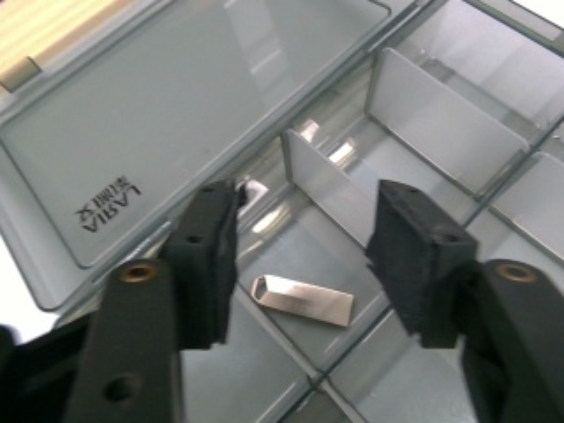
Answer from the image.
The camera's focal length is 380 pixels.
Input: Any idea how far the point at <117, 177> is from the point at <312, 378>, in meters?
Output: around 0.114 meters
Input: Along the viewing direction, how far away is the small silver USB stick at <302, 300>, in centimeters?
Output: around 14.4 centimeters
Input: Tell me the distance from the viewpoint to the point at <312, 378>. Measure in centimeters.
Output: around 13.8 centimeters
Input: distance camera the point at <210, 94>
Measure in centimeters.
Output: around 18.1 centimeters
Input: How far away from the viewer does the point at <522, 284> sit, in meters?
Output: around 0.066 meters
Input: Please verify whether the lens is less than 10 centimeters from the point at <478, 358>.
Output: yes
